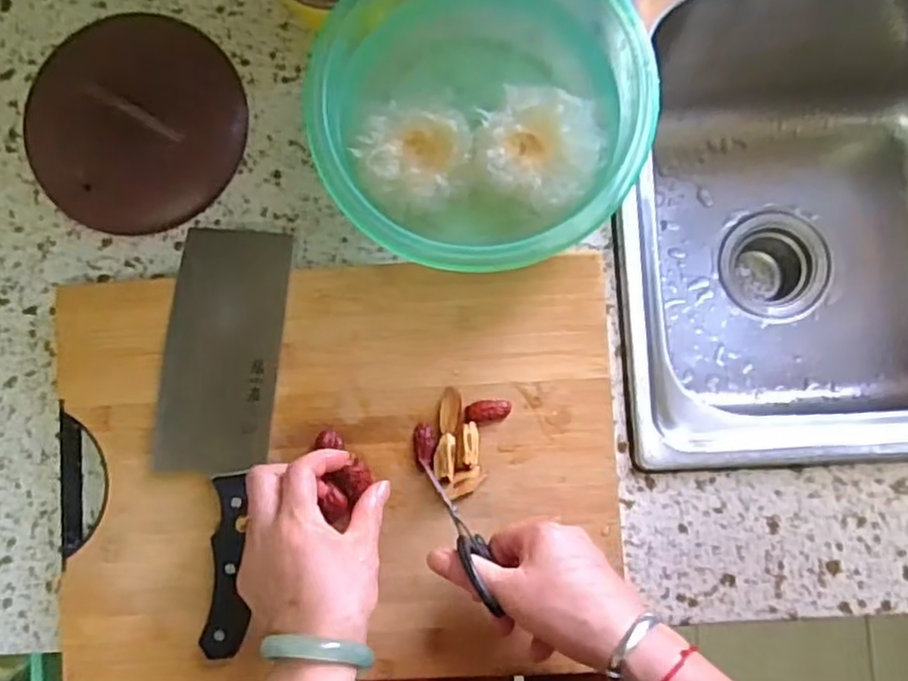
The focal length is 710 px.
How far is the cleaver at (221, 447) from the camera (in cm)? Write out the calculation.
Opposite edges: (256, 229), (205, 656)
Real size ≈ 30.2 cm
Size in pixels = √((256 - 205)² + (656 - 229)²) = 430 px
Distance = focal length × real size / size in pixels = 710 × 30.2 / 430 = 49.9 cm
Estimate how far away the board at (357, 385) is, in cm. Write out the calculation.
Opposite edges: (62, 406), (613, 410)
Real size ≈ 39.6 cm
Size in pixels = √((613 - 62)² + (410 - 406)²) = 551 px
Distance = focal length × real size / size in pixels = 710 × 39.6 / 551 = 51.0 cm
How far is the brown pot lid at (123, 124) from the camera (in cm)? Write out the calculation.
Opposite edges: (22, 124), (248, 124)
Real size ≈ 17.0 cm
Size in pixels = 248 - 22 = 226 px
Distance = focal length × real size / size in pixels = 710 × 17.0 / 226 = 53.4 cm
